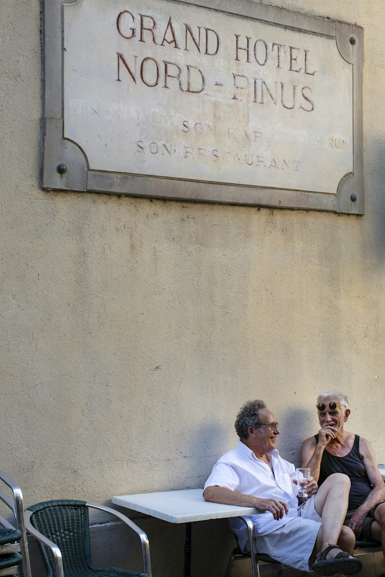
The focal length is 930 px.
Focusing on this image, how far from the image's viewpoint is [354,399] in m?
6.62

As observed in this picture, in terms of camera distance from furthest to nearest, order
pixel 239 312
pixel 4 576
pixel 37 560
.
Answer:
pixel 239 312, pixel 37 560, pixel 4 576

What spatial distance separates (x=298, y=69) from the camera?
641cm

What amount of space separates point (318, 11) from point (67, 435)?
3.45 m

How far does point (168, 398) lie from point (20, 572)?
163 centimetres

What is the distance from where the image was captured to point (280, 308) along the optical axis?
6234 millimetres

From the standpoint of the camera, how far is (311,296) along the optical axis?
6406mm

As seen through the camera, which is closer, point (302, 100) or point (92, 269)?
point (92, 269)

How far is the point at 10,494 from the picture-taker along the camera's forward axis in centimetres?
502

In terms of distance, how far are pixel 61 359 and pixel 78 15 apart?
1968 mm

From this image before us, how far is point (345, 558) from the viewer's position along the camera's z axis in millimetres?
4856

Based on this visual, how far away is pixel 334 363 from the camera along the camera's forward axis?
21.3 feet

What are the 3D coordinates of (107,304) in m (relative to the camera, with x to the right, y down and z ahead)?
(-0.50, 0.10, 5.46)

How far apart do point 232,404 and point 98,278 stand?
126cm

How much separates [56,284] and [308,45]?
2.57 m

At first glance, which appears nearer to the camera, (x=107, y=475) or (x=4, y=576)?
(x=4, y=576)

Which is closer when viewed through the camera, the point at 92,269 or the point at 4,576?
the point at 4,576

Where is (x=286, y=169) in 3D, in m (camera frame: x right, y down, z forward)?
(0.63, -0.80, 6.29)

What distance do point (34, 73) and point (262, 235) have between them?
1.82m

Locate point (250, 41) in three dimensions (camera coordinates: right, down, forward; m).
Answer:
(0.38, -1.61, 6.18)

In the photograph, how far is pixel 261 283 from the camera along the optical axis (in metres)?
6.15

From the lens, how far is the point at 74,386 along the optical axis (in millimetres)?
5302

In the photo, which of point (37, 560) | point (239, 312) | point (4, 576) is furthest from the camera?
point (239, 312)
